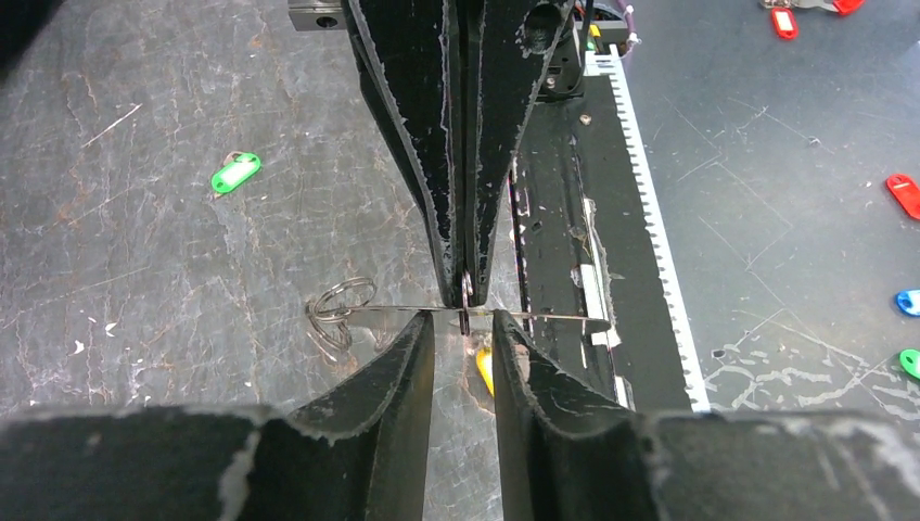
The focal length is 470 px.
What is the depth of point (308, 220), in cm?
41.4
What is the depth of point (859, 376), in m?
0.35
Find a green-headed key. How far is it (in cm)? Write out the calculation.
Location: (235, 173)
Opposite edges: (212, 187), (255, 154)
Span in the image = √((255 − 212)² + (187 − 154)²) = 54 px
Actual span ≈ 4.9 cm
Distance = focal length × actual span ÷ span in the image = 470 × 4.9 ÷ 54 = 42.6 cm
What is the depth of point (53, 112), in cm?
46.9
